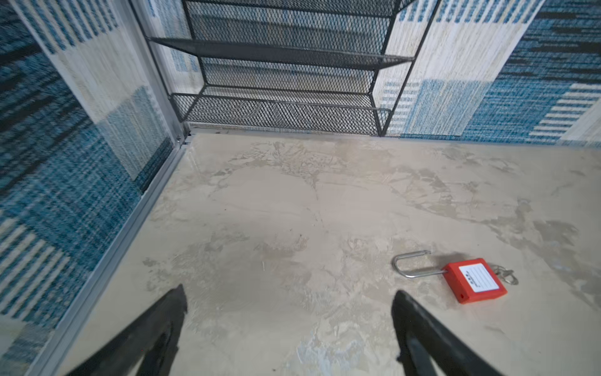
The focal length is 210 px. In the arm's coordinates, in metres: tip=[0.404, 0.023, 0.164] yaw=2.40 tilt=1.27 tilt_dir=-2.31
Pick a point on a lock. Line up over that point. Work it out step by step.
Lock: pixel (472, 279)
Spot straight below the gripper: (285, 363)
Gap right in the image: about 0.212 m
Gap up in the image: about 0.064 m
Image right, in the arm's axes = (cos(yaw), sin(yaw)) = (cos(2.40), sin(2.40)) = (-0.737, 0.675)
Image up, in the arm's axes = (-sin(yaw), cos(yaw)) = (-0.675, -0.737)
Move = gap right * image right + gap up * image up = 0.212 * (-0.737, 0.675) + 0.064 * (-0.675, -0.737) = (-0.199, 0.096) m
Target = tip + move = (0.404, 0.023) + (-0.199, 0.096) = (0.205, 0.119) m
Length of the move = sqrt((-0.199)^2 + 0.096^2) = 0.221 m
Lined up before moving (within 0.02 m)? 0.221 >= 0.02, so no
